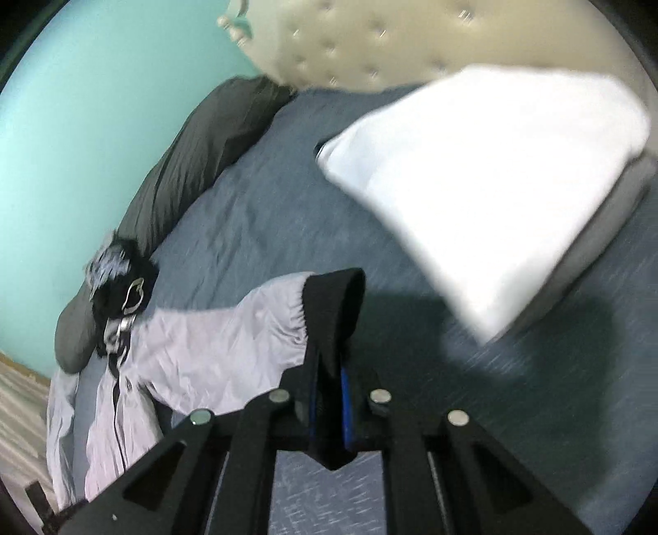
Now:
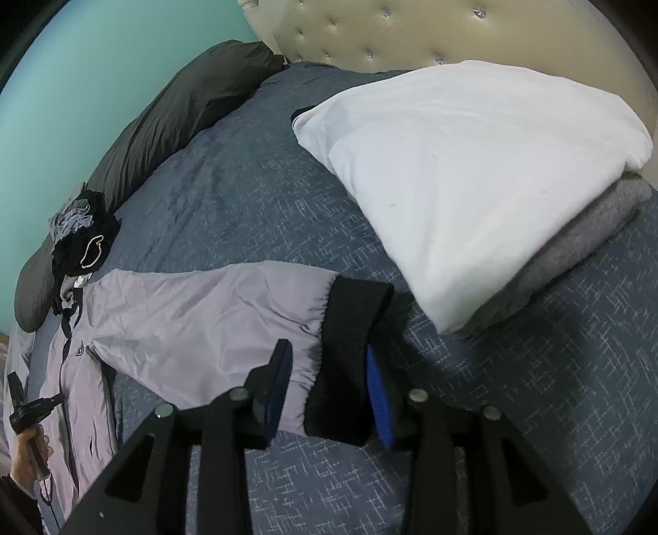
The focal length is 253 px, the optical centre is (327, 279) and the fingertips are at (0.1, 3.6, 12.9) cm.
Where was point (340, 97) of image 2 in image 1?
[360, 126]
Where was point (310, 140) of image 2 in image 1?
[340, 173]
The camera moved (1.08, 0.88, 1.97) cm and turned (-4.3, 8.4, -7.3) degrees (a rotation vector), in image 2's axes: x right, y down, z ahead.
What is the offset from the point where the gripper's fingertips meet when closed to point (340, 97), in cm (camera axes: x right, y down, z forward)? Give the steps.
Same point in image 1: (360, 126)
Lens distortion: too large to triangulate
Depth by eye ≈ 22.0 cm
Right of the camera ≈ 1.4 cm
Down from the camera ≈ -19.6 cm
Offset = (right, down, depth) − fingertips = (1.4, -19.6, 22.0) − (0.1, 3.6, 12.9) = (1.3, -23.2, 9.1) cm
Between the fingers? no
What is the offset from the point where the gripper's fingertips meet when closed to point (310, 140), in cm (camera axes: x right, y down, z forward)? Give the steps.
Same point in image 1: (340, 173)
Lens distortion: too large to triangulate
Depth by eye ≈ 25.7 cm
Right of the camera ≈ -1.9 cm
Down from the camera ≈ -16.0 cm
Offset = (right, down, depth) − fingertips = (-1.9, -16.0, 25.7) − (0.1, 3.6, 12.9) = (-2.0, -19.6, 12.8) cm
Between the fingers? no
